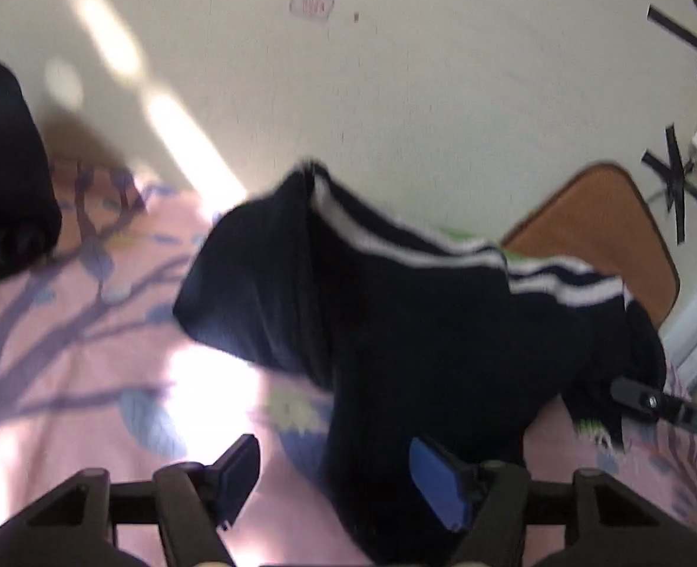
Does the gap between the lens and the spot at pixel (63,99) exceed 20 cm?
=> yes
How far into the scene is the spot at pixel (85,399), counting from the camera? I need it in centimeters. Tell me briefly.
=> That's 18 cm.
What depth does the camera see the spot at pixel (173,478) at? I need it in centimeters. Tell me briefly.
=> 9 cm, roughly.
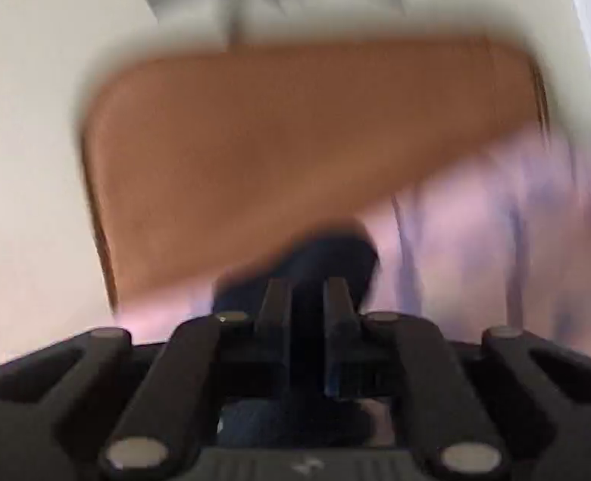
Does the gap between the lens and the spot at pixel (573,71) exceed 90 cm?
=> no
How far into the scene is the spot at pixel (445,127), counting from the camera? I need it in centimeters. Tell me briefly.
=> That's 42 cm.
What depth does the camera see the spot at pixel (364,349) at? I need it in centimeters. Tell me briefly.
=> 10 cm, roughly.
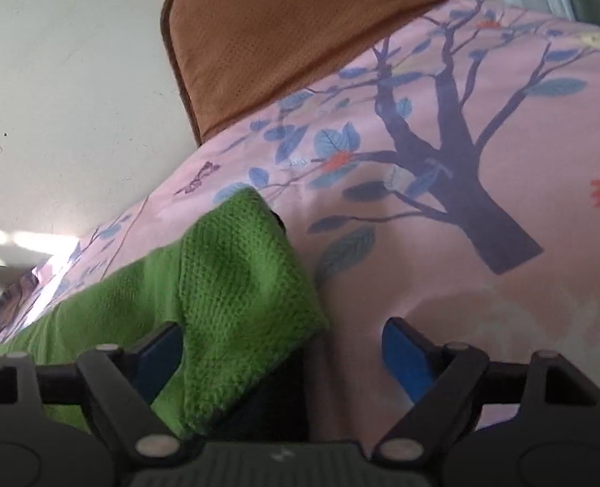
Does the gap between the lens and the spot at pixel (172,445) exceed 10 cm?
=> no
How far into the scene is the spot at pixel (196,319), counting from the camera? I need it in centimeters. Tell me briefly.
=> That's 18 cm.
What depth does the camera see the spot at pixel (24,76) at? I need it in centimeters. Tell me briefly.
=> 43 cm, roughly.
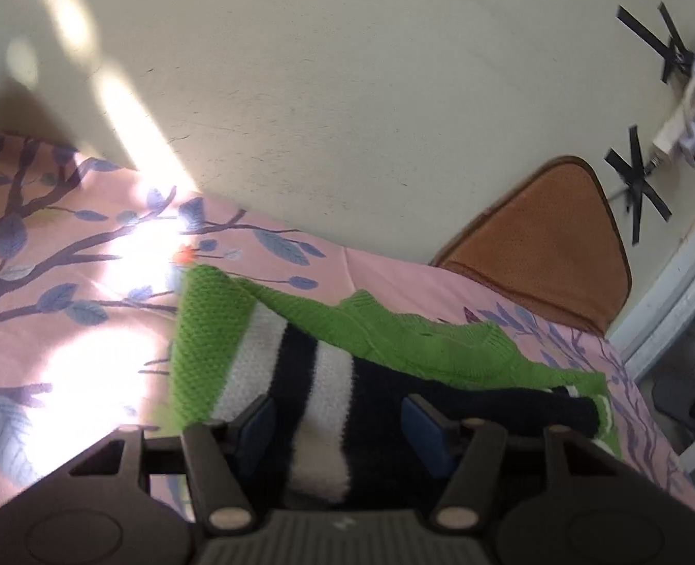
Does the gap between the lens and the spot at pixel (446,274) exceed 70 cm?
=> no
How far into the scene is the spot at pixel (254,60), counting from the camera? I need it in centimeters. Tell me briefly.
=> That's 27 cm.
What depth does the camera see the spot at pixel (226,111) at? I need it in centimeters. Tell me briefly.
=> 29 cm, roughly.
